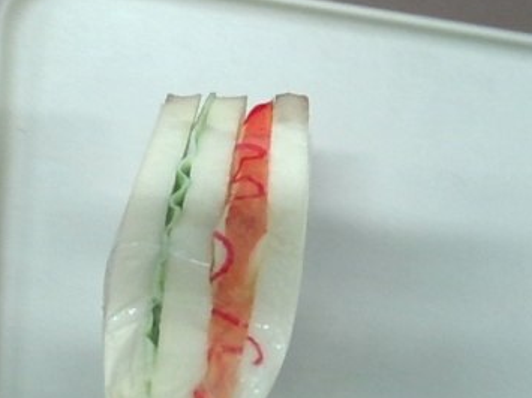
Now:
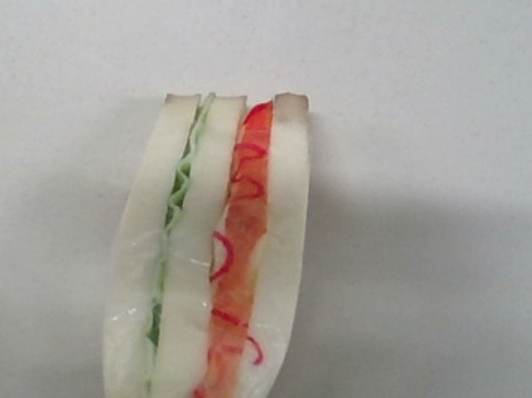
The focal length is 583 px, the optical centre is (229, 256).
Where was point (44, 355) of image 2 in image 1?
hidden
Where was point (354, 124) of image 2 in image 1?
[470, 186]
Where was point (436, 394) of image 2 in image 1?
[527, 387]
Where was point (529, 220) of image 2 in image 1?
out of view
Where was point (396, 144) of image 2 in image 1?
[501, 199]
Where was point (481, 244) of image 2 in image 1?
out of view
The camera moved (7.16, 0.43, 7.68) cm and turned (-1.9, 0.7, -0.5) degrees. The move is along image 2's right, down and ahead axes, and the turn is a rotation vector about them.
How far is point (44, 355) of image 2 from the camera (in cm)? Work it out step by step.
In image 1: hidden, so can't triangulate
Depth: about 23.8 cm
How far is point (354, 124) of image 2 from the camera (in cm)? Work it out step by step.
In image 1: (470, 186)
Lens distortion: small
Without the rotation = (470, 186) rotated by (1.9, -0.7, 0.5) degrees = (463, 169)
Parallax in x = 463 - 354 = 109 px
Pixels from centre = 463 - 229 = 234 px
Depth = (focal length * move right - pixels from centre * move ahead) / parallax = (583 * 7.16 - 234 * 7.68) / 109 = (4174.28 - 1797.12) / 109 = 2377.16 / 109 = 21.8 cm
